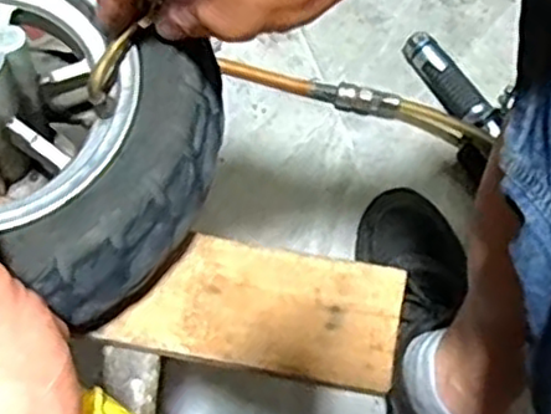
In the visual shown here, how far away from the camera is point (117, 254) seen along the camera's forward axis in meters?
0.36

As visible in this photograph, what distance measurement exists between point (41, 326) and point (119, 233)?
9.7 cm

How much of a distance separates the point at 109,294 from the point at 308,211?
0.47 metres

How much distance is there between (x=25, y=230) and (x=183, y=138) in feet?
0.28

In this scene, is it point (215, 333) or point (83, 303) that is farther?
point (215, 333)

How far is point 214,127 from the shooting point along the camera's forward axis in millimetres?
400

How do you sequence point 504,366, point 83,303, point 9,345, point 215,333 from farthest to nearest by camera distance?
point 504,366 → point 215,333 → point 83,303 → point 9,345

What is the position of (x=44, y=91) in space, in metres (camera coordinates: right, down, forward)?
(-0.124, -0.062, 0.418)

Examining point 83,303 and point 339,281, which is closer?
point 83,303

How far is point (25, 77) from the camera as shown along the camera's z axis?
393mm

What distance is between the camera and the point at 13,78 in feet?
1.27

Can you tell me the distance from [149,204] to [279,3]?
11.3 centimetres

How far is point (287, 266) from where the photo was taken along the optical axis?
1.468 ft

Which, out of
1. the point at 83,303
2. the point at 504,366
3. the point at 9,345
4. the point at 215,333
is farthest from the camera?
the point at 504,366

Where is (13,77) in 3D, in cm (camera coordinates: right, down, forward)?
(-13.0, -6.4, 38.5)

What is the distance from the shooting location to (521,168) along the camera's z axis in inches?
17.05

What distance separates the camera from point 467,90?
858 mm

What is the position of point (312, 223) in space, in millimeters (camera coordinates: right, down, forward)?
(36, 16, 825)

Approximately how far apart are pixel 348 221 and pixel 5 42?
1.688 feet

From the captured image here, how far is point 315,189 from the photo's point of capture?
835 mm

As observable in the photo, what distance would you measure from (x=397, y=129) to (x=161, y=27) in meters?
0.51

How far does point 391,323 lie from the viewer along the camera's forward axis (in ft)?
1.45

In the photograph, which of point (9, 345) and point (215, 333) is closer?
point (9, 345)
